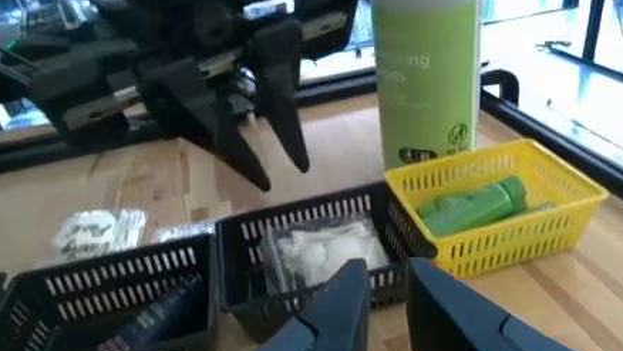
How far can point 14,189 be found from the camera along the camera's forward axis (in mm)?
626

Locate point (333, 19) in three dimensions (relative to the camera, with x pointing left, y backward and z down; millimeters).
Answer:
(-14, -285, -95)

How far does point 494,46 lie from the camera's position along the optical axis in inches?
138.66

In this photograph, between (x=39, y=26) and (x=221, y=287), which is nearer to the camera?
(x=221, y=287)

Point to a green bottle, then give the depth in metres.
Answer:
(471,206), 0.372 metres

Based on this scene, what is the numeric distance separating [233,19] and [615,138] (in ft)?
8.25

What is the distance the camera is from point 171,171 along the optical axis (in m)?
0.61

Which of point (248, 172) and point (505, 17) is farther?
point (505, 17)

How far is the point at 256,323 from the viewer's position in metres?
0.32

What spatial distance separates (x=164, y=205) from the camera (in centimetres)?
54.0

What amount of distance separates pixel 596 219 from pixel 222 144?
35.0 centimetres

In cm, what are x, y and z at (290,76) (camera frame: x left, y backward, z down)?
(1.1, -25.8, -5.4)

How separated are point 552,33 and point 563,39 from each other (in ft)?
0.61

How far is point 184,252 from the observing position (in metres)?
0.38

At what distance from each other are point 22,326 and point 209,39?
26.2cm

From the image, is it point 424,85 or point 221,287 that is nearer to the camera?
point 221,287

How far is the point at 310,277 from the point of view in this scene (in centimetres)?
35.6

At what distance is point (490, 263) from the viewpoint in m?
0.36
